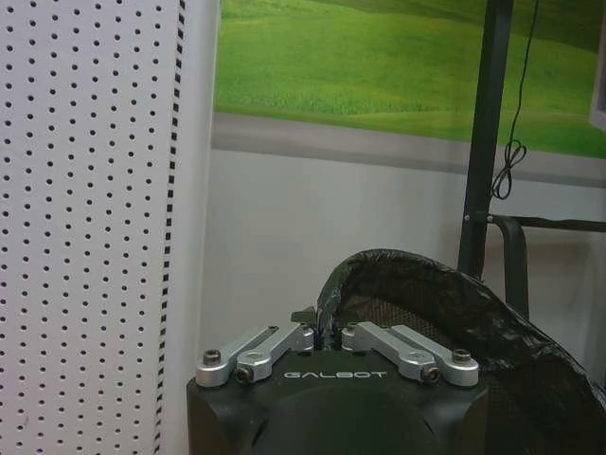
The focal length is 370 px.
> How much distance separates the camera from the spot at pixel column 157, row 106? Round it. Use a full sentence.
In this image, the depth of the spot at pixel column 157, row 106 is roughly 35 cm.
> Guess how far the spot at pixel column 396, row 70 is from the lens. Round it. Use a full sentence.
The camera's distance to the spot at pixel column 396, row 70 comes out to 94 cm.
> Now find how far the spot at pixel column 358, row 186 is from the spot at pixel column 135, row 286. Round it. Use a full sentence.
A string stretched from the spot at pixel column 135, row 286 to the spot at pixel column 358, row 186 would measure 68 cm.
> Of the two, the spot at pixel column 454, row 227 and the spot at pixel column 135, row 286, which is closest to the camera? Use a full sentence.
Looking at the spot at pixel column 454, row 227 and the spot at pixel column 135, row 286, what sits nearer the lens is the spot at pixel column 135, row 286.
